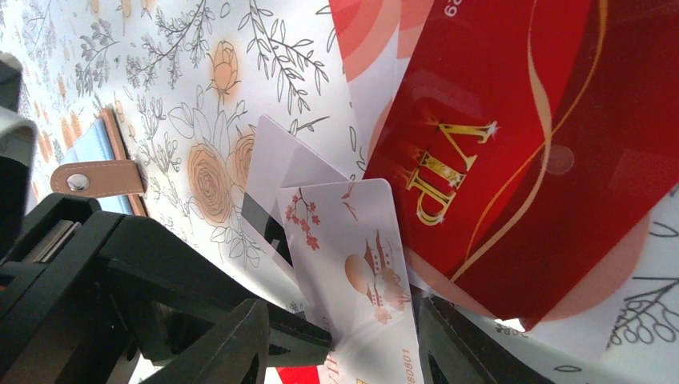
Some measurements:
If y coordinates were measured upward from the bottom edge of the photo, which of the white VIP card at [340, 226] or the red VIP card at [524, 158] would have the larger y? the red VIP card
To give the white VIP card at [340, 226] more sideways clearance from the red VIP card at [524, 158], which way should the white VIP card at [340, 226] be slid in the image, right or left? left
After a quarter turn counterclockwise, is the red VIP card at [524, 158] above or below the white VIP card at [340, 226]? above
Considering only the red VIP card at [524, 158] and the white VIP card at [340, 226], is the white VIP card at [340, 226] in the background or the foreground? the background
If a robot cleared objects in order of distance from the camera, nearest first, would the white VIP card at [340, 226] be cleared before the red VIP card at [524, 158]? no
